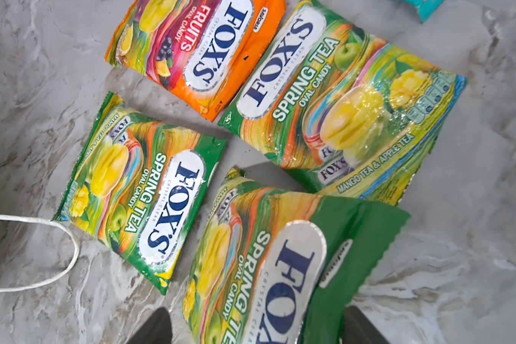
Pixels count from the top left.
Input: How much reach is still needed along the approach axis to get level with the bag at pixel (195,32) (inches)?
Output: 8.4 inches.
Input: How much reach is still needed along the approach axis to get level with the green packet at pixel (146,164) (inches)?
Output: 6.1 inches.
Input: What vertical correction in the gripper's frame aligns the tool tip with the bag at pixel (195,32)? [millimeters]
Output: Up: 91 millimeters.
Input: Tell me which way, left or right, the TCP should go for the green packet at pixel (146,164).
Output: Left.
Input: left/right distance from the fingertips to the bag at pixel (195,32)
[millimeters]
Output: Left: 55 millimeters.
